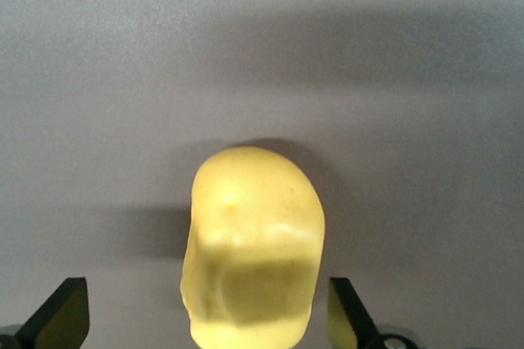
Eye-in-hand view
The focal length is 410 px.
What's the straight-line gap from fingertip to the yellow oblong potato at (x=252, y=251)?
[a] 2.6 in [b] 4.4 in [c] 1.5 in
c
